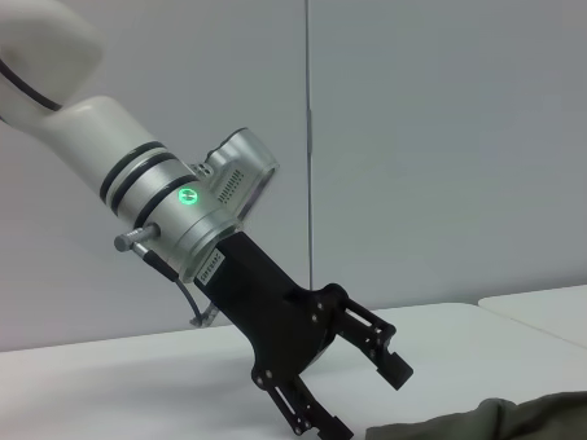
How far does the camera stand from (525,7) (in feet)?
3.030

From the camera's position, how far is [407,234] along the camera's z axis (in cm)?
91.6

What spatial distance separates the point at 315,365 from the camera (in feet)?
2.332

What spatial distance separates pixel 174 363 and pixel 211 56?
1.015ft

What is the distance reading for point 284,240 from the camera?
86.4 centimetres

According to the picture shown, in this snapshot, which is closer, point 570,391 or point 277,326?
point 277,326

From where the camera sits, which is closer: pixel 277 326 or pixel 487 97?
pixel 277 326

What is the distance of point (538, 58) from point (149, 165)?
0.581 metres

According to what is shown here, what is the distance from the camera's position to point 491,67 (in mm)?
921

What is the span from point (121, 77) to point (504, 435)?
0.492 metres

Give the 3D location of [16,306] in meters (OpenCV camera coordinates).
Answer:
(-0.267, 0.083, 0.774)

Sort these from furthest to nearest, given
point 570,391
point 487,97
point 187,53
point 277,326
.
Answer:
point 487,97 > point 187,53 > point 570,391 > point 277,326

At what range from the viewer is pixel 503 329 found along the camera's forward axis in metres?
0.808

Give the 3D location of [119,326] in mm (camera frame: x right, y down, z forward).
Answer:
(-177, 109, 812)

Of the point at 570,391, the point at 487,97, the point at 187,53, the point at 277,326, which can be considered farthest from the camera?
the point at 487,97

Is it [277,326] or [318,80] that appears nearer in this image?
[277,326]

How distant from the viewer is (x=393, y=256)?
35.99 inches

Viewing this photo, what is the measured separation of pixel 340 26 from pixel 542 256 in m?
0.395

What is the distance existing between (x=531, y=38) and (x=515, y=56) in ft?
0.102

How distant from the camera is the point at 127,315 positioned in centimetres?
81.3

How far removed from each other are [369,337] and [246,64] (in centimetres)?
39.3

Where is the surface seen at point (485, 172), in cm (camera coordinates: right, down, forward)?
(23.2, -5.7, 94.1)

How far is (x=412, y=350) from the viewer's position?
0.747 meters
